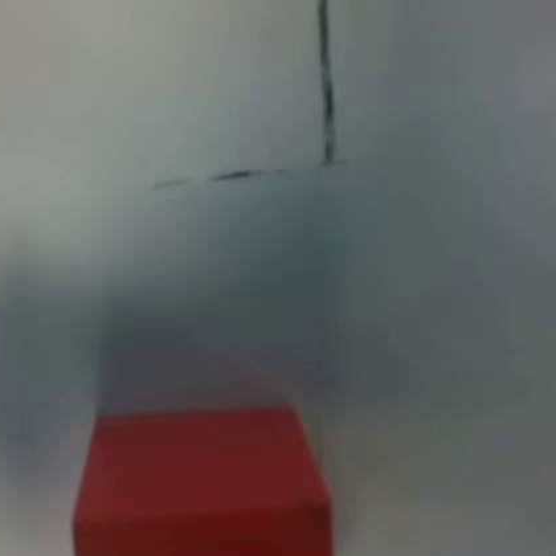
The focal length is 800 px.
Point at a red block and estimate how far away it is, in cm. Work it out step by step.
Position in the image: (201, 516)
Edges: (74, 528), (329, 520)
Size in pixels = √((329 − 74)² + (528 − 520)²) = 255 px
Real size ≈ 4.0 cm
Depth = focal length × real size / size in pixels = 800 × 4.0 / 255 = 12.5 cm
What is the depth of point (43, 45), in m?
0.148
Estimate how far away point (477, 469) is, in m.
0.169
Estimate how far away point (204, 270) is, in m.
0.157
